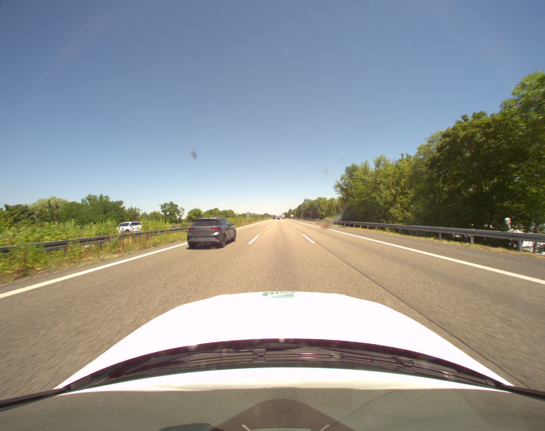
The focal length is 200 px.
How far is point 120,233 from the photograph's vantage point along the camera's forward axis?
9.94 m

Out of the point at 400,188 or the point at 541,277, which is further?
the point at 400,188

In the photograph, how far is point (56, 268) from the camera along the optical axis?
6.36 meters

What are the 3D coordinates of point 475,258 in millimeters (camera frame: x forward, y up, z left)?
(6929, -1498, -6770)

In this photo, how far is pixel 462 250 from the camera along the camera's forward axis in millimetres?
8527

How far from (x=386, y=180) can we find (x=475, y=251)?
16.9 meters

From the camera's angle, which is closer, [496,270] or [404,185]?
[496,270]

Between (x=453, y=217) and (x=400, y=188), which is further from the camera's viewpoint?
(x=400, y=188)

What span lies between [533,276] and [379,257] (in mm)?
3442

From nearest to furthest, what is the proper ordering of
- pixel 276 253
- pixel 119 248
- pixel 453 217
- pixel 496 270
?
1. pixel 496 270
2. pixel 276 253
3. pixel 119 248
4. pixel 453 217

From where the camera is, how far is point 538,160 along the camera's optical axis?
1107 cm

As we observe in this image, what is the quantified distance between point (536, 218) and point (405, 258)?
1078cm

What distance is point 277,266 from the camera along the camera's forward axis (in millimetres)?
6310

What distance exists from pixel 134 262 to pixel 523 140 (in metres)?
18.8

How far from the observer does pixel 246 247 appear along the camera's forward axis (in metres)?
10.3

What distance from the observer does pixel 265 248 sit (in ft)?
32.4

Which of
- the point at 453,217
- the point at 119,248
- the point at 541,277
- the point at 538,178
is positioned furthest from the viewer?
the point at 453,217

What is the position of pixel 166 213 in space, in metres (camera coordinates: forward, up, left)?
(62.73, 0.25, 33.93)

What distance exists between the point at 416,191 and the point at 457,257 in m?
12.5

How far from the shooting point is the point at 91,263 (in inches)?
283

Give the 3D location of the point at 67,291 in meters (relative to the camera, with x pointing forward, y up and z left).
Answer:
(4.43, -1.65, 4.54)

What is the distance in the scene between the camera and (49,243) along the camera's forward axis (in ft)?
23.6

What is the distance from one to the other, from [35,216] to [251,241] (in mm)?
35256
